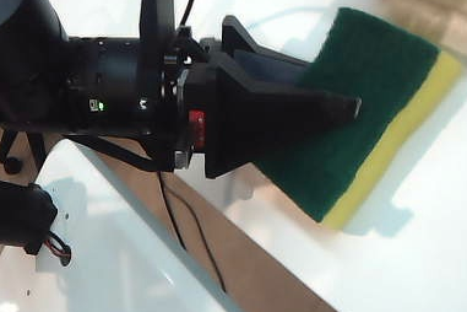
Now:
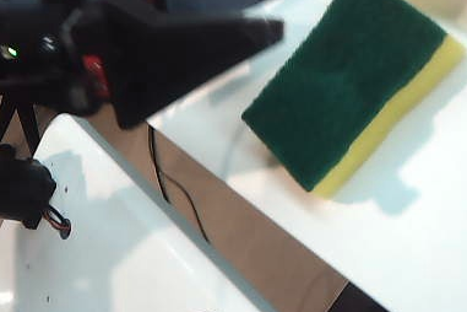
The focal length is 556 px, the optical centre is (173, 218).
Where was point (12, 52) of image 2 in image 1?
moved
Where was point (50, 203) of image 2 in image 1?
[51, 229]
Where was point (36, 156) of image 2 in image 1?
[37, 181]
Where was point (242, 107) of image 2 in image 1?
hidden
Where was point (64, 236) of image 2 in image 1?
[64, 263]
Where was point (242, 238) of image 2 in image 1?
[245, 255]
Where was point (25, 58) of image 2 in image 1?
moved
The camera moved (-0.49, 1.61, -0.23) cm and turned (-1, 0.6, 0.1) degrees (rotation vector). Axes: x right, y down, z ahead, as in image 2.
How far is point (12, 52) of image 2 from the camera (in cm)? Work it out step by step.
Same point in image 1: it moved, so can't triangulate
Estimated depth: about 26.9 cm
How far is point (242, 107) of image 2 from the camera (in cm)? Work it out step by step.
Same point in image 1: hidden, so can't triangulate
Estimated depth: about 38.0 cm
